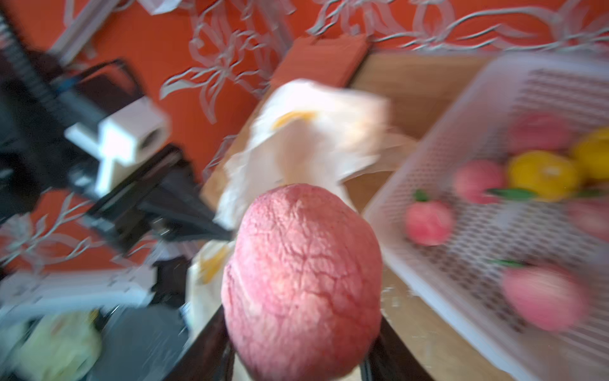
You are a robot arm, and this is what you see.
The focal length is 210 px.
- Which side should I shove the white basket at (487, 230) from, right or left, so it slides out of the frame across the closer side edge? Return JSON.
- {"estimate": "left"}
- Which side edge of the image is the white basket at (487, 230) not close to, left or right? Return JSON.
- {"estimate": "left"}
